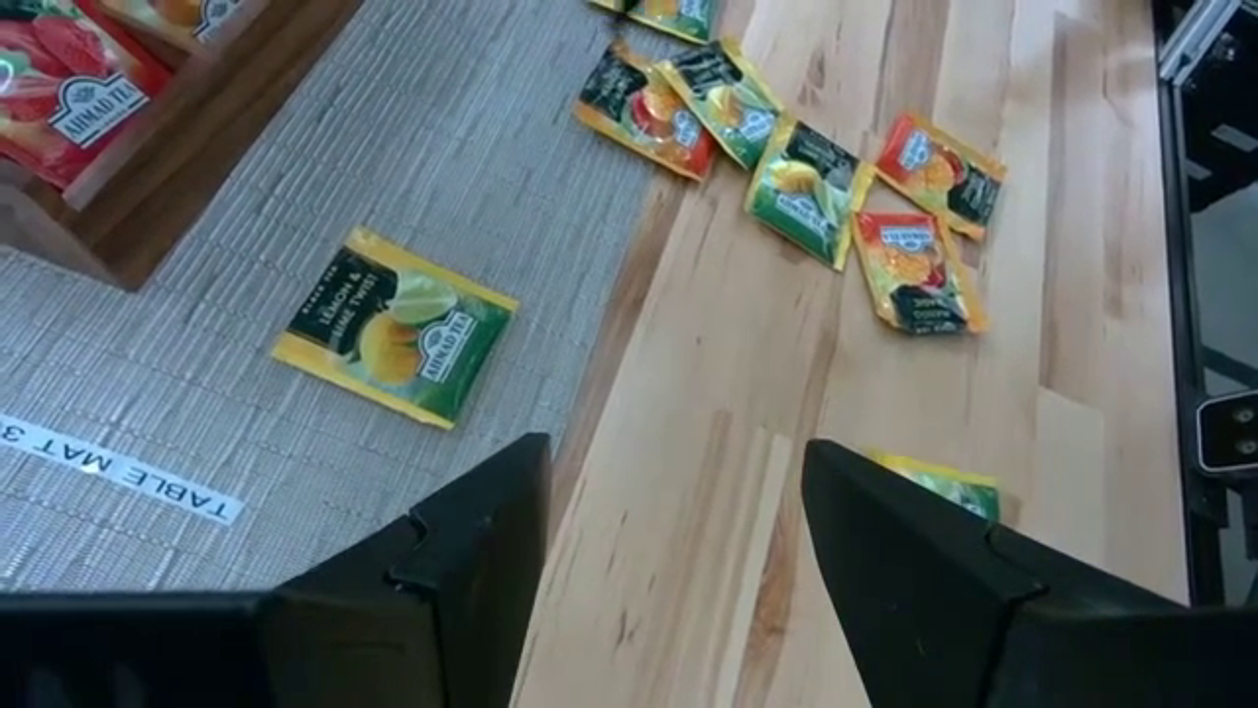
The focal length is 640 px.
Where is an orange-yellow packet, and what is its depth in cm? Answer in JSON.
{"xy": [928, 303], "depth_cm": 34.2}
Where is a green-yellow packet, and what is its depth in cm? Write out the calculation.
Pixel: (810, 183)
Opposite edges: (760, 159), (850, 216)
Apparent size = sqrt((850 - 760)^2 + (216 - 159)^2) = 107 px
True size: about 5.9 cm
Distance from the camera = focal length * true size / apparent size = 640 * 5.9 / 107 = 35.3 cm
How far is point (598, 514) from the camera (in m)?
0.261
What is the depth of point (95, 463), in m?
0.221
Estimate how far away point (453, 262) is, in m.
0.283
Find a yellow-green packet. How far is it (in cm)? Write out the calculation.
Pixel: (396, 327)
Opposite edges: (313, 289), (480, 369)
Apparent size = sqrt((480 - 313)^2 + (369 - 289)^2) = 185 px
True size: about 7.6 cm
Distance from the camera = focal length * true size / apparent size = 640 * 7.6 / 185 = 26.3 cm
